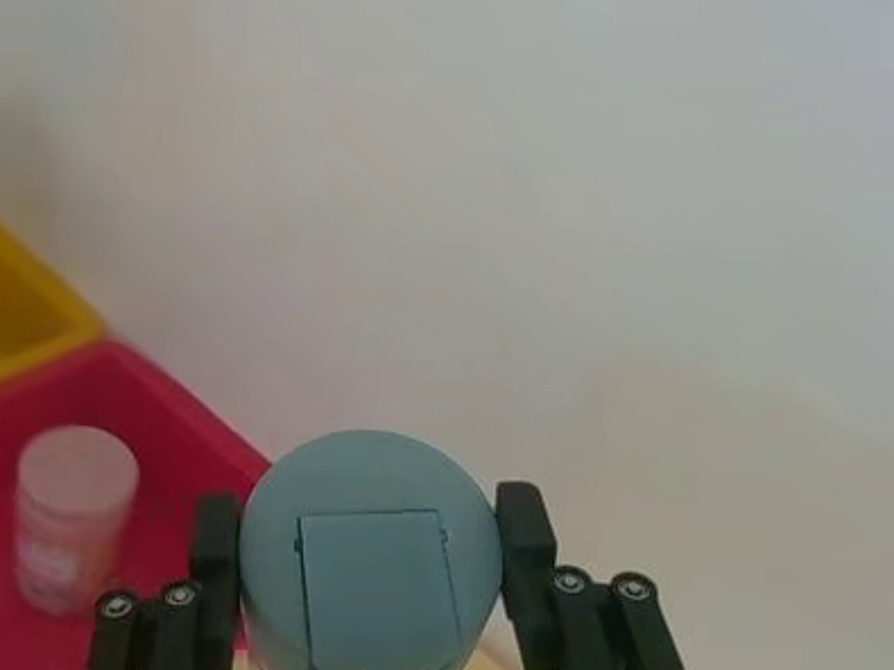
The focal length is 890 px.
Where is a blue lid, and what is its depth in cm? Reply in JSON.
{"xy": [372, 562], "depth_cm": 16.0}
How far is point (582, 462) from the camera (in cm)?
32.6
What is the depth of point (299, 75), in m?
0.351
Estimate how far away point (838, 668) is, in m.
0.283
